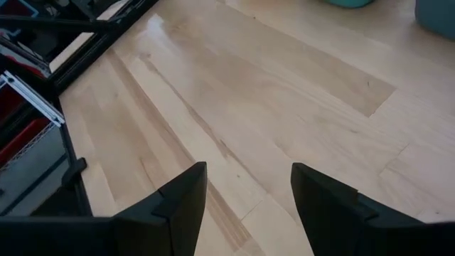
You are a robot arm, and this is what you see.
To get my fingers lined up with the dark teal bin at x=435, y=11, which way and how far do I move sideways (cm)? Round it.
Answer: right: 21cm
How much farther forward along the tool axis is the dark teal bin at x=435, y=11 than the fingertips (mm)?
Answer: approx. 176mm
